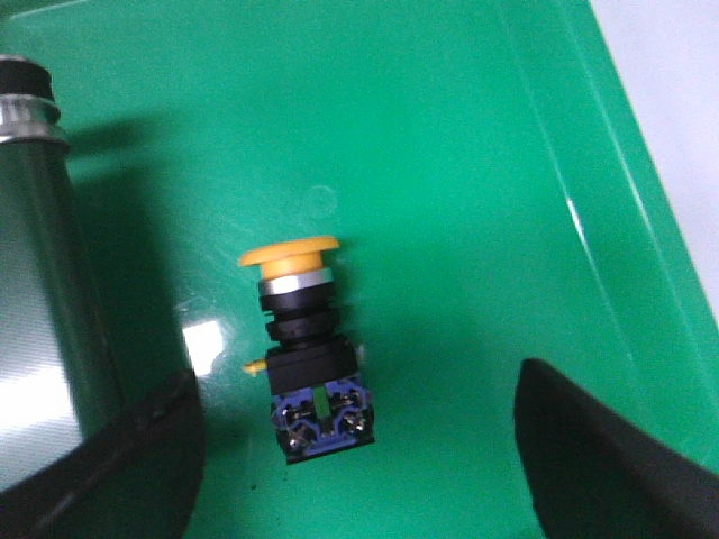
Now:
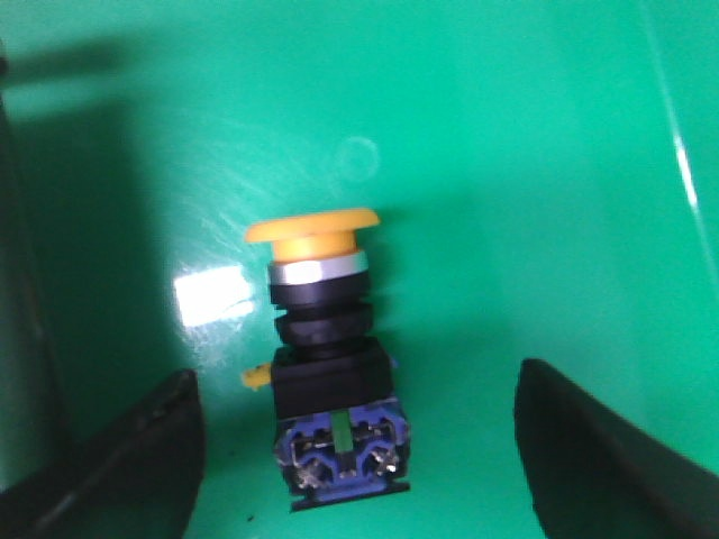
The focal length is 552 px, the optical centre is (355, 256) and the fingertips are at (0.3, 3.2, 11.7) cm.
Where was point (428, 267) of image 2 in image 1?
[379, 281]
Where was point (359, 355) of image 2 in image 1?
[330, 343]
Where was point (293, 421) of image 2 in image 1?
[284, 396]
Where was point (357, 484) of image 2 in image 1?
[335, 441]
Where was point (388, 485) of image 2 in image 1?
[358, 440]
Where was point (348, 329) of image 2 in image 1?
[321, 325]
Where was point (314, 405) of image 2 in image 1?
[298, 383]
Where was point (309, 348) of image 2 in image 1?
[293, 341]
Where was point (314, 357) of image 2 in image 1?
[297, 348]
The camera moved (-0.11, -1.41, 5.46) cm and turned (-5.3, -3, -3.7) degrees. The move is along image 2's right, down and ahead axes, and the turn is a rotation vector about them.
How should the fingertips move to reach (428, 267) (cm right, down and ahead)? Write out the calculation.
In image 1: (379, 281)
Lens distortion: small
Corrected for the turn = (379, 281) rotated by (5.3, 3, 3.7) degrees = (408, 232)
Shift in y = 232 - 267 = -35 px
Pixels from centre = 232 - 256 = -24 px
Depth = (focal length · move down - pixels from centre · move ahead) / shift = (552 · (-1.41) - (-24) · 5.46) / (-35) = (-778.32 - (-131.04)) / (-35) = -647.28 / (-35) = 18.5 cm
Right of the camera = (x - centre x) · depth / focal length = (428 - 355) · 18.5 / 552 = 2.4 cm
Down from the camera = (y - centre y) · depth / focal length = (267 - 256) · 18.5 / 552 = 0.4 cm
From the fingertips = (right, down, depth) - fingertips = (2.4, 0.4, 18.5) - (0.3, 3.2, 11.7) = (2.1, -2.8, 6.8) cm
If I closed now, would that point be between the fingertips? no
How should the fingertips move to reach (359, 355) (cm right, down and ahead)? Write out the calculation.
In image 1: (330, 343)
Lens distortion: small
Corrected for the turn = (330, 343) rotated by (5.3, 3, 3.7) degrees = (355, 290)
Shift in y = 290 - 355 = -65 px
Pixels from centre = 290 - 256 = 34 px
Depth = (focal length · move down - pixels from centre · move ahead) / shift = (552 · (-1.41) - 34 · 5.46) / (-65) = (-778.32 - 185.64) / (-65) = -963.96 / (-65) = 14.8 cm
Right of the camera = (x - centre x) · depth / focal length = (359 - 355) · 14.8 / 552 = 0.1 cm
Down from the camera = (y - centre y) · depth / focal length = (355 - 256) · 14.8 / 552 = 2.7 cm
From the fingertips = (right, down, depth) - fingertips = (0.1, 2.7, 14.8) - (0.3, 3.2, 11.7) = (-0.2, -0.5, 3.1) cm
If I closed now, would that point be between the fingertips? no
